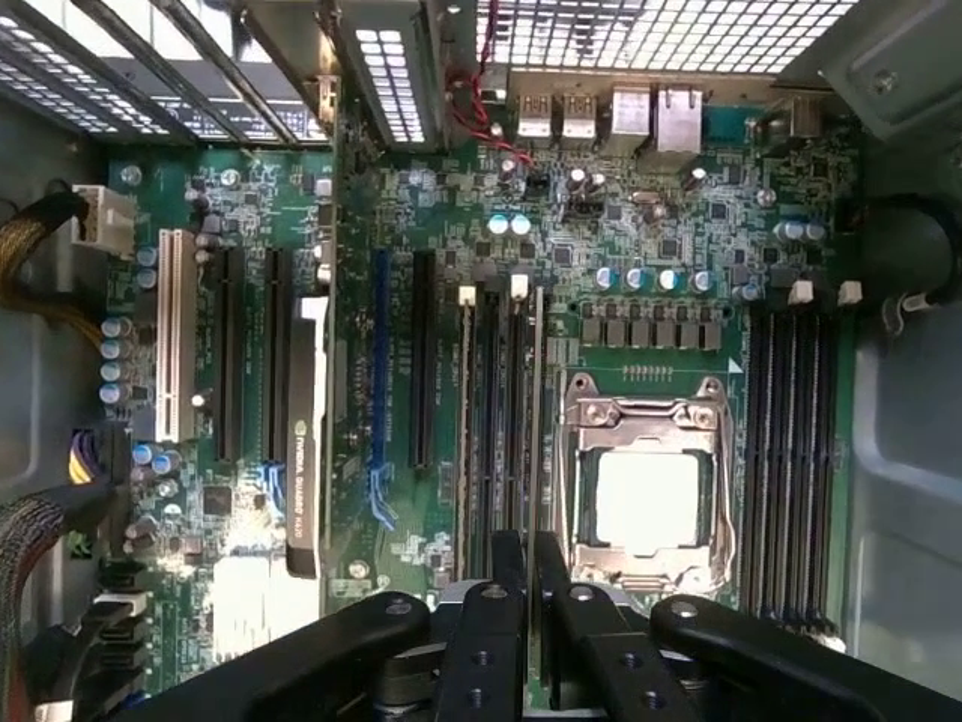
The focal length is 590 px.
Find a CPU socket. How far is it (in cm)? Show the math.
Location: (647, 474)
Opposite edges: (648, 399), (648, 591)
Span in the image = 591 - 399 = 192 px
Real span ~ 8.2 cm
Distance = focal length * real span / span in the image = 590 * 8.2 / 192 = 25.2 cm
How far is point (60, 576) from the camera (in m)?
0.233
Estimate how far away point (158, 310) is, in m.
0.234
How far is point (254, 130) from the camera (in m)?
0.232
